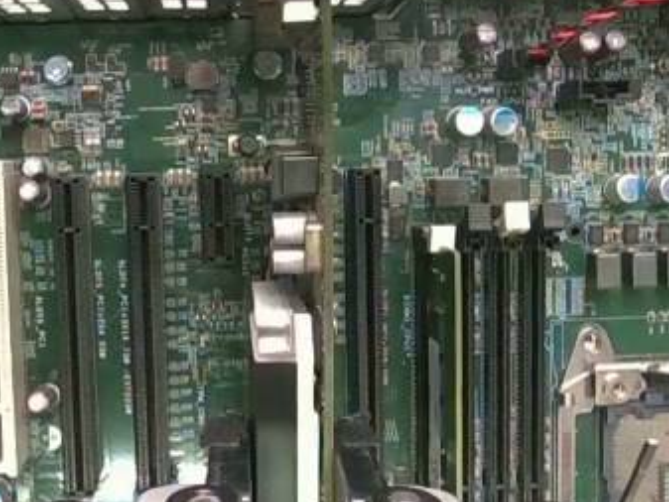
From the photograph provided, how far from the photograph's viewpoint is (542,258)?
0.231 metres

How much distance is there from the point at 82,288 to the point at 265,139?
0.217 ft

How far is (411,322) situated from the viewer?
0.230 m

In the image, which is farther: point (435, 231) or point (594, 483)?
point (594, 483)

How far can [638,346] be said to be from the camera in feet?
0.794

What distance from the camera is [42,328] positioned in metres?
0.214

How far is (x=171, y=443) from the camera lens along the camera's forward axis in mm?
223

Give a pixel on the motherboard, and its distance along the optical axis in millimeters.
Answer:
[205,173], 210 millimeters

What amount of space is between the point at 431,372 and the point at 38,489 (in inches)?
4.58

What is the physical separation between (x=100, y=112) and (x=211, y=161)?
34 millimetres

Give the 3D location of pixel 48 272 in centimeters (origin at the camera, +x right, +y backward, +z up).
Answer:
(-8.0, -21.3, -0.6)

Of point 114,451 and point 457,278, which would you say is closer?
point 457,278

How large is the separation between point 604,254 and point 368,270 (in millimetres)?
67

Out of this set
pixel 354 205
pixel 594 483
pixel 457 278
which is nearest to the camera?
pixel 457 278

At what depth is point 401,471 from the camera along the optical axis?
0.764 ft

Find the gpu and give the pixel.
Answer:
(282, 413)

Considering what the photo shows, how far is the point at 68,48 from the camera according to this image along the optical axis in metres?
0.208

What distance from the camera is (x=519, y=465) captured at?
23.9 cm

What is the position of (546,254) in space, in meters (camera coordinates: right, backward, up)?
(0.060, -0.234, -0.001)
